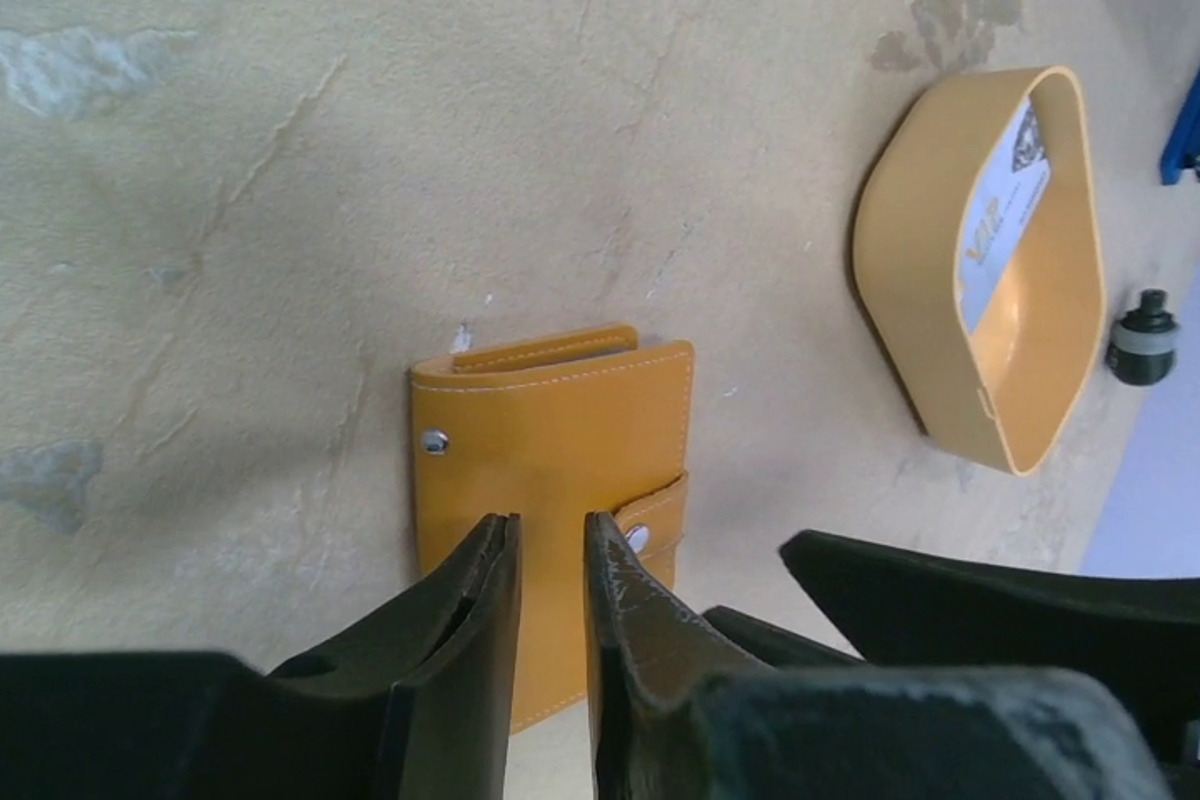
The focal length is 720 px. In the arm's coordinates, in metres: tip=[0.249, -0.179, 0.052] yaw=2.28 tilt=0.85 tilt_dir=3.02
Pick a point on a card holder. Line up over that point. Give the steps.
Card holder: pixel (550, 415)
Where the gripper would land: (481, 487)
Error right in the picture ≈ 0.018 m
Error up in the picture ≈ 0.015 m
Picture right, in the arm's axes = (cos(yaw), sin(yaw)) = (cos(2.28), sin(2.28)) = (-0.651, 0.759)
Picture up, in the arm's axes = (-sin(yaw), cos(yaw)) = (-0.759, -0.651)
Move = error right × picture right + error up × picture up = 0.018 × (-0.651, 0.759) + 0.015 × (-0.759, -0.651) = (-0.023, 0.004) m
Goal = tip + move = (0.249, -0.179) + (-0.023, 0.004) = (0.226, -0.175) m
Distance to move = √((-0.023)² + 0.004²) = 0.023 m
Lined up to begin with (within 0.02 m)? 0.023 ≥ 0.02, so no
